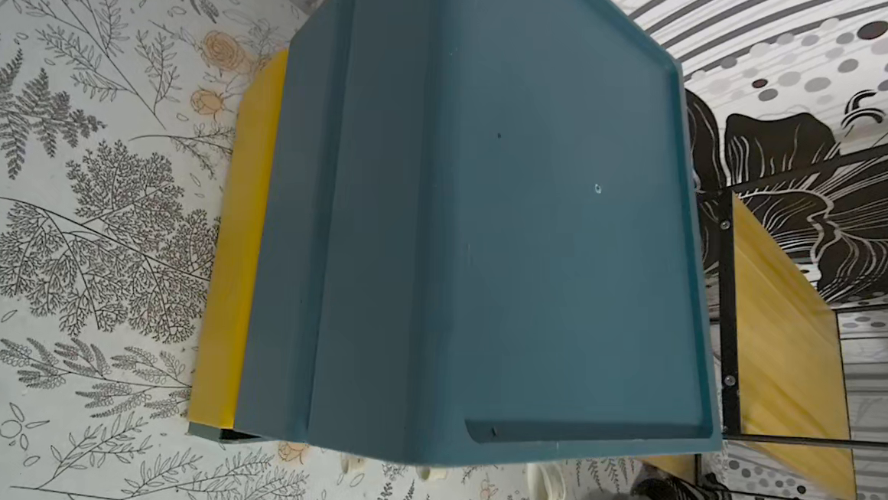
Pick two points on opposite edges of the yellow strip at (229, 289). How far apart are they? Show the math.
Real size ≈ 19.6 cm
Edges: (210, 426), (262, 70)
Apparent size = √((262 − 210)² + (426 − 70)²) = 360 px
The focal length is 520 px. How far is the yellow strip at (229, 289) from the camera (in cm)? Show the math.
Distance = focal length × real size / apparent size = 520 × 19.6 / 360 = 28.3 cm
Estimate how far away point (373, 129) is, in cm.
20.0
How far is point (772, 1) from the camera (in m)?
0.367
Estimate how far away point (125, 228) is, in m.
0.298
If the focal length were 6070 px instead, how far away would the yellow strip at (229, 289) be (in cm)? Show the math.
Distance = focal length × real size / apparent size = 6070 × 19.6 / 360 = 330.5 cm
